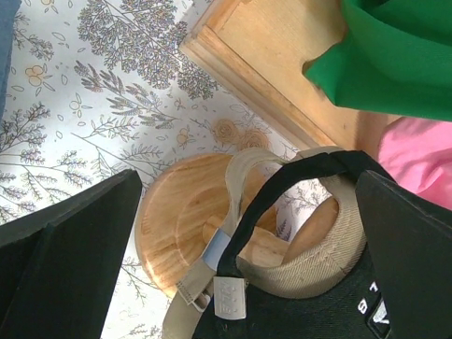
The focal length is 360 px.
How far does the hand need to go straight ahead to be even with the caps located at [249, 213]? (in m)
approximately 0.006 m
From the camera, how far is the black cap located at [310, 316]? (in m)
approximately 0.172 m
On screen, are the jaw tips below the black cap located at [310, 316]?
no
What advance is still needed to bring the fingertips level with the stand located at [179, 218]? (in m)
approximately 0.079 m
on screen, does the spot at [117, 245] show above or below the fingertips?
below
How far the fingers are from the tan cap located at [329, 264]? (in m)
approximately 0.067 m
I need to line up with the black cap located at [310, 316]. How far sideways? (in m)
right by 0.029 m
